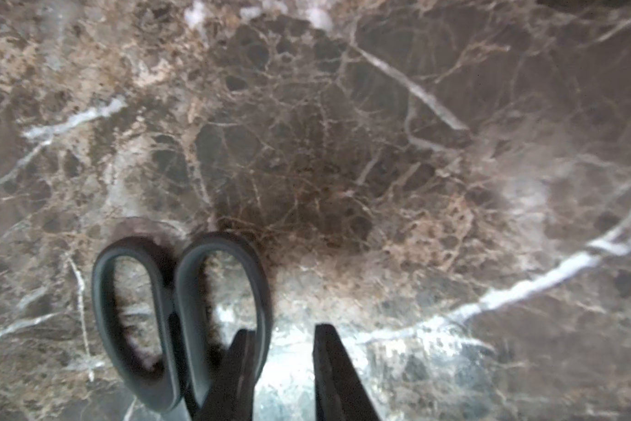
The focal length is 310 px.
the scissors camera range: 12.2 cm
gripper-frame vertical shift to the scissors: 3.8 cm down
the scissors sideways correction: 4.3 cm left
